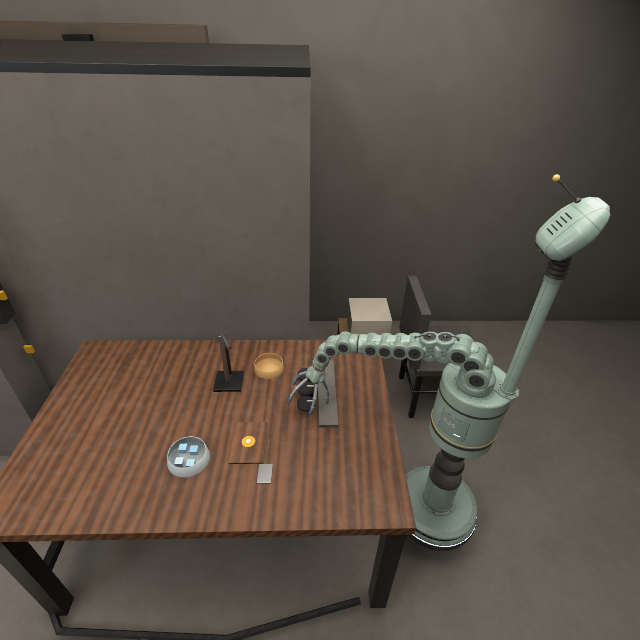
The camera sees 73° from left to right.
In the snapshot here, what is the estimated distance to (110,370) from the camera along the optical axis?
2284 mm

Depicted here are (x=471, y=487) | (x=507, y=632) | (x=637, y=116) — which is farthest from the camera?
(x=637, y=116)

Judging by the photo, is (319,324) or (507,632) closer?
(507,632)

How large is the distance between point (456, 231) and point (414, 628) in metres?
2.731

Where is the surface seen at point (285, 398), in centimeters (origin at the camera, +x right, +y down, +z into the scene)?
(-17.3, 39.3, 215.1)

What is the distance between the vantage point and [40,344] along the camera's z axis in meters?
2.652

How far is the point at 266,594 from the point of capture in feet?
7.263

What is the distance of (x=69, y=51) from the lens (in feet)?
6.720

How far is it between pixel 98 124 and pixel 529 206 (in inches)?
119.85

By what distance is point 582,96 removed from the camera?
293.6 cm

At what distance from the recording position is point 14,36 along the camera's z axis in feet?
8.076

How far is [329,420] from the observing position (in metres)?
2.021

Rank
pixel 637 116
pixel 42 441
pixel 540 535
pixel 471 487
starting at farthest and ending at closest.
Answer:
1. pixel 637 116
2. pixel 471 487
3. pixel 540 535
4. pixel 42 441

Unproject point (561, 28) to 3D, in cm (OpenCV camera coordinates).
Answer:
(151.4, -182.8, 269.5)

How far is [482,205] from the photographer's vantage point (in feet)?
11.141

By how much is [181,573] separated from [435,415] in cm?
159.7

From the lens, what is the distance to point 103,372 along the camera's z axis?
2271 mm

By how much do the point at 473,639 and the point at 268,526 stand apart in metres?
1.283

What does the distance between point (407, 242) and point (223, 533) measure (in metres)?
2.666

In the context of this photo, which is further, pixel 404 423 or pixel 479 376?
pixel 404 423

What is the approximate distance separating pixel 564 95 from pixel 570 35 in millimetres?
352

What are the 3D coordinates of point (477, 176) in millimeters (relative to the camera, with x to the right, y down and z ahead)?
(1192, -1086, 3253)

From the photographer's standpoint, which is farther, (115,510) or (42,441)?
(42,441)
